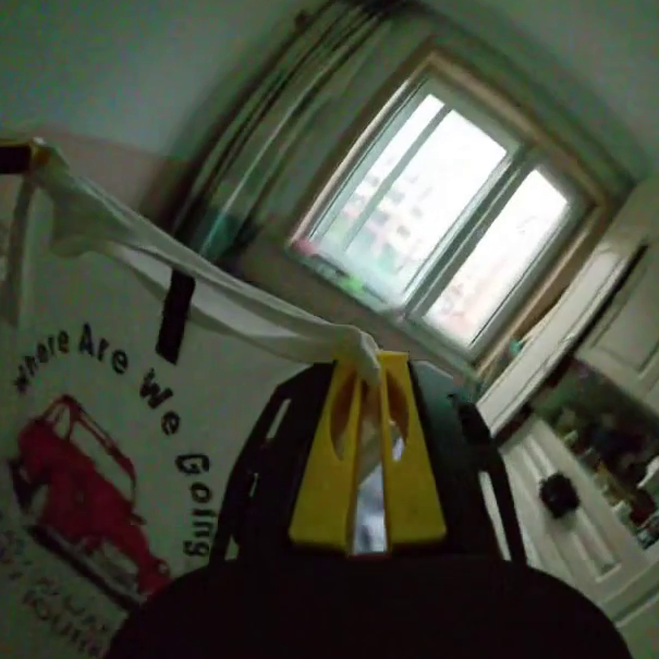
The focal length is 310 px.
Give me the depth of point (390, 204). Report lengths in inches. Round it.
Approx. 77 in
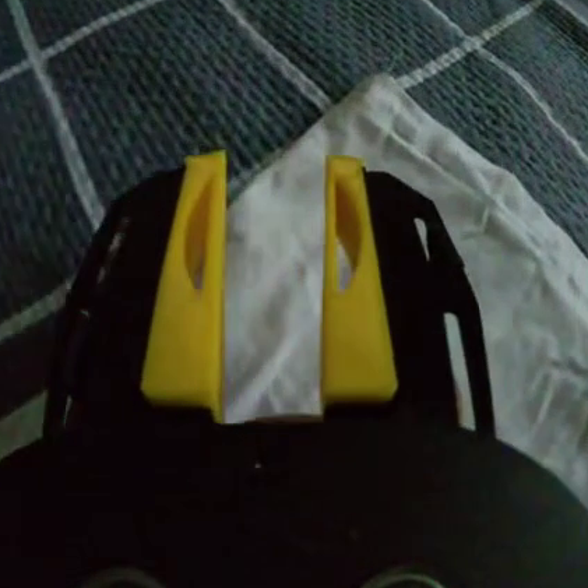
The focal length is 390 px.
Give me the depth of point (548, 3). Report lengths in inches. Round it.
Approx. 13 in
